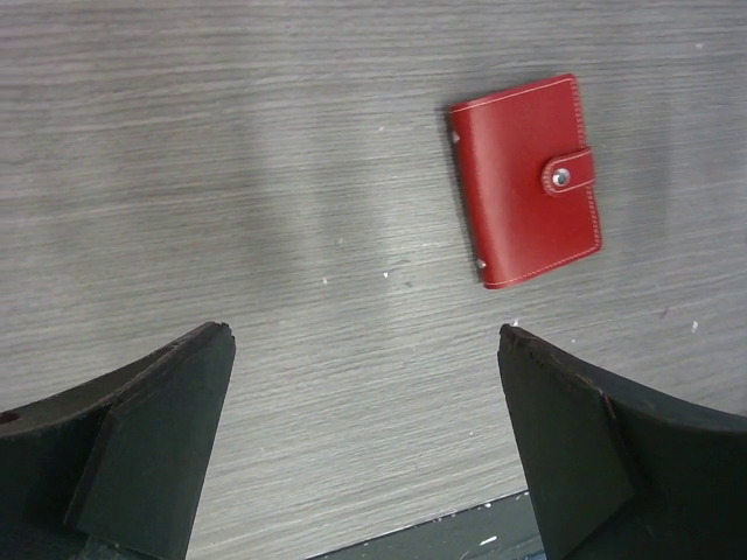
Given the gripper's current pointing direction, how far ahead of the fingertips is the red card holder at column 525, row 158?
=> about 5.0 inches
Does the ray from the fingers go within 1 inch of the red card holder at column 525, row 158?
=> no
